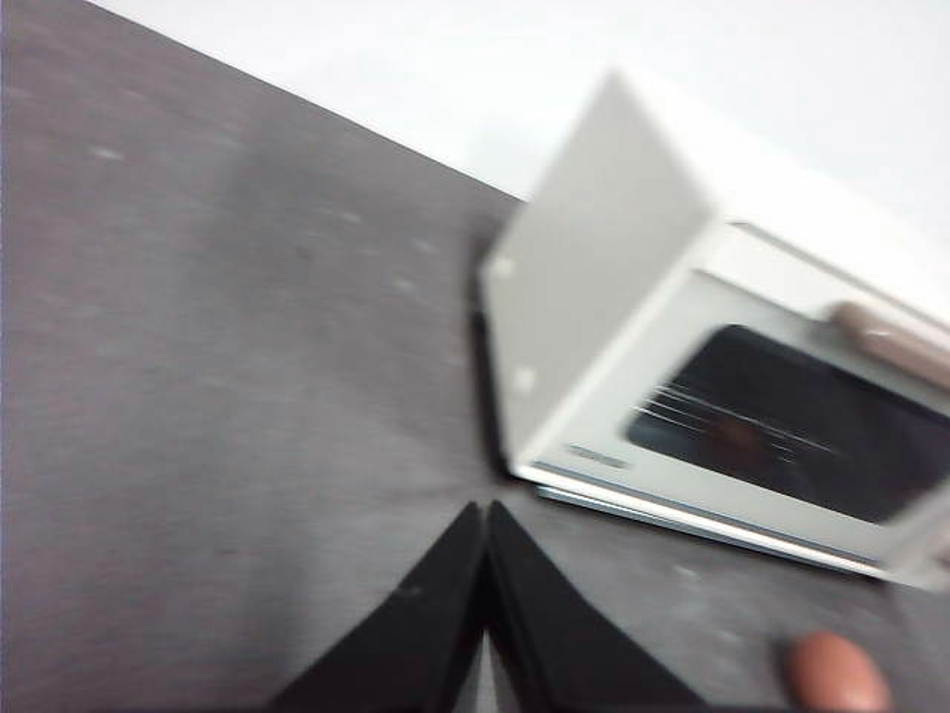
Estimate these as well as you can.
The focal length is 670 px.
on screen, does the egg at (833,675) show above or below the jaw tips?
The egg at (833,675) appears below the jaw tips in the camera image.
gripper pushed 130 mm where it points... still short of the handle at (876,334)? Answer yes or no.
yes
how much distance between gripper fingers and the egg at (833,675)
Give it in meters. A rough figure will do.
That's about 0.35 m.
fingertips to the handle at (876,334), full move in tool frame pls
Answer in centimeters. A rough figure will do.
Go 17 cm right, 2 cm down and 17 cm forward.
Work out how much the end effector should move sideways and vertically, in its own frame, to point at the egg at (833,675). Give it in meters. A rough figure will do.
In the gripper frame, pointing the fingers straight at the egg at (833,675) calls for a shift of 0.19 m right and 0.23 m down.
